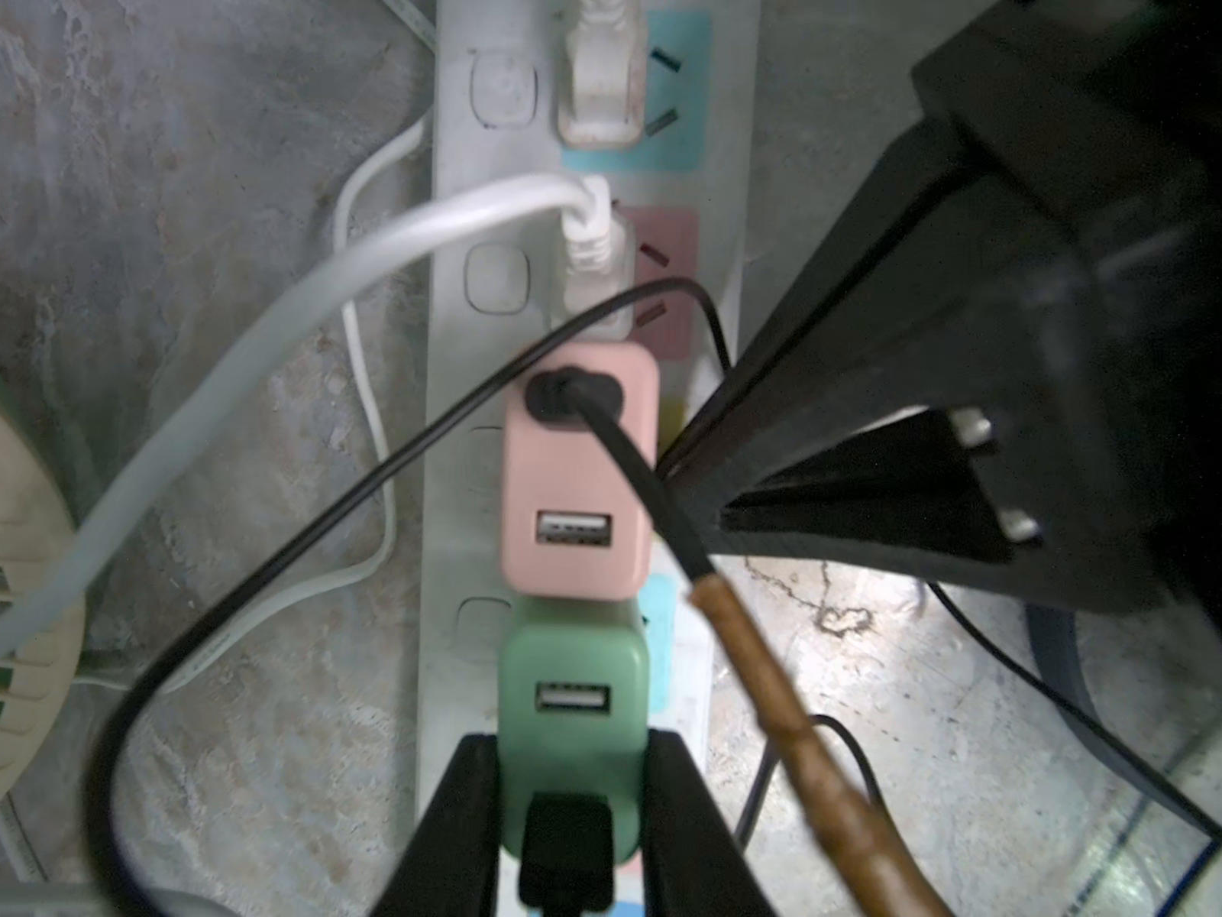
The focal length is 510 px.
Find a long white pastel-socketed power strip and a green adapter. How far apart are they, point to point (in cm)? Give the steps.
Long white pastel-socketed power strip: pixel (677, 179), depth: about 12.4 cm
Green adapter: pixel (575, 654), depth: about 7.6 cm
Gap across the image: about 9.4 cm
Depth gap = 12.4 - 7.6 = 4.8 cm
Straight-line distance = sqrt(gap across the image^2 + depth gap^2) = sqrt(9.4^2 + 4.8^2) = 10.6 cm
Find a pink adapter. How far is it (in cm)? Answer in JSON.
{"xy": [575, 520], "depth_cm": 8.4}
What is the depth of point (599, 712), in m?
0.077
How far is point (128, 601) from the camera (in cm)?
17.1
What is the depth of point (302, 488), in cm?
16.4
